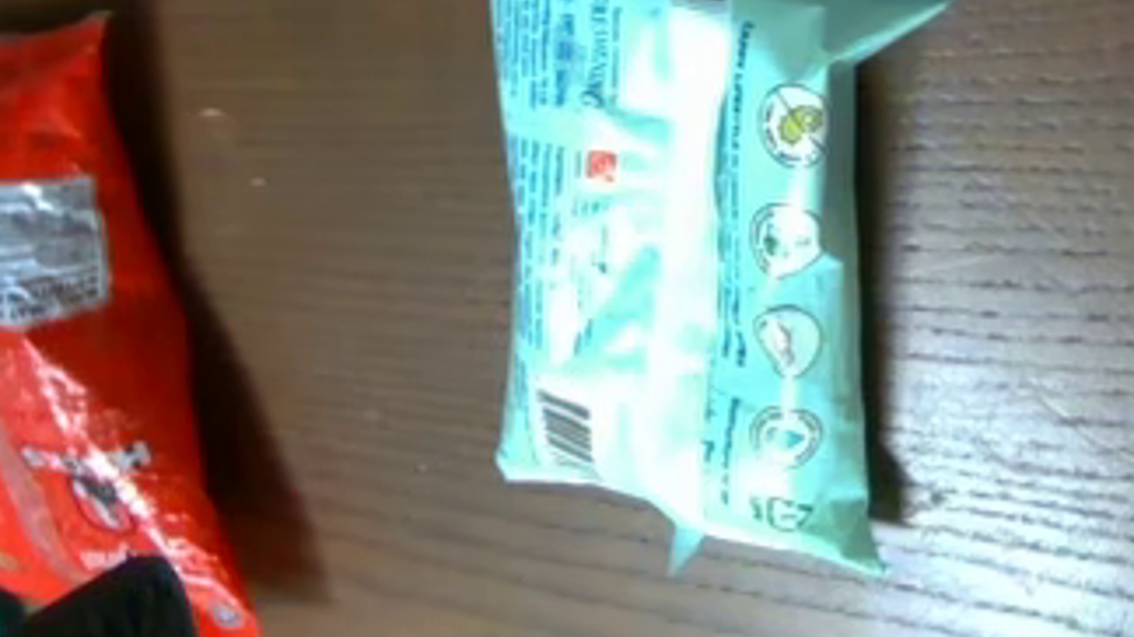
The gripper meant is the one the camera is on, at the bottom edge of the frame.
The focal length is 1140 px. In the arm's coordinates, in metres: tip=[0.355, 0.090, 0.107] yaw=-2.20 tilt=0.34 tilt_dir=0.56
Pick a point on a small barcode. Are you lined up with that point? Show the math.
Small barcode: at (565, 425)
Where the gripper would land: (947, 223)
Offset right in the picture: about -0.067 m
Offset up in the picture: about -0.041 m
Picture right, in the arm's axes = (cos(yaw), sin(yaw)) = (cos(-2.20), sin(-2.20)) = (-0.589, -0.808)
Picture up, in the arm's axes = (-sin(yaw), cos(yaw)) = (0.808, -0.589)
Move = offset right * picture right + offset up * picture up = -0.067 * (-0.589, -0.808) + (-0.041) * (0.808, -0.589) = (0.006, 0.078) m
Goal = tip + move = (0.355, 0.090) + (0.006, 0.078) = (0.361, 0.168) m
Length of the move = sqrt(0.006^2 + 0.078^2) = 0.078 m
Lined up (within 0.02 m)? 0.078 >= 0.02, so no
